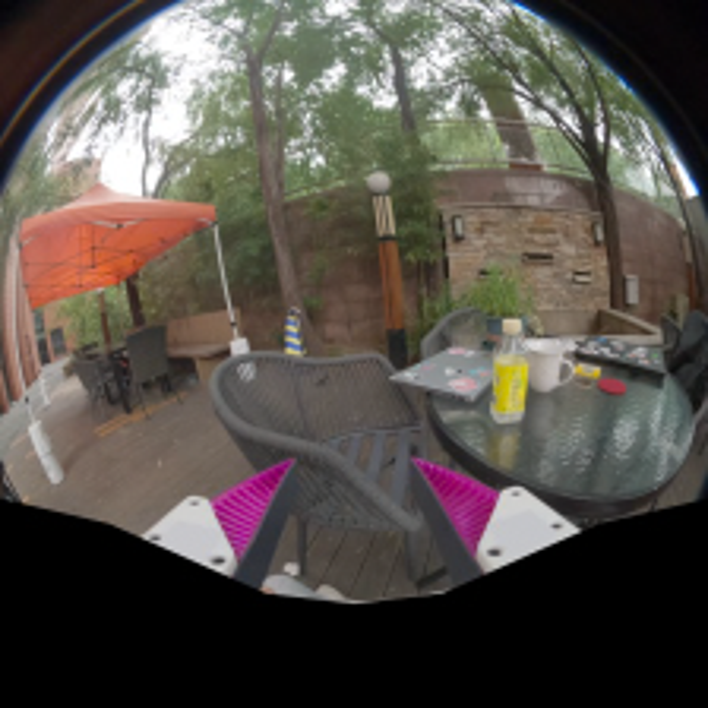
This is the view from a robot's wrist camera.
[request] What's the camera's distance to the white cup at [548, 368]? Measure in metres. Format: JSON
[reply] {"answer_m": 0.47}
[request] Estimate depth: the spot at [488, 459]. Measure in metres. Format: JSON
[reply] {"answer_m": 0.34}
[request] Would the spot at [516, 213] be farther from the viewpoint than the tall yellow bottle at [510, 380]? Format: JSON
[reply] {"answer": true}
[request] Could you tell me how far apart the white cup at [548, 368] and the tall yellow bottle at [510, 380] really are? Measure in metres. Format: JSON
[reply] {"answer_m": 0.16}
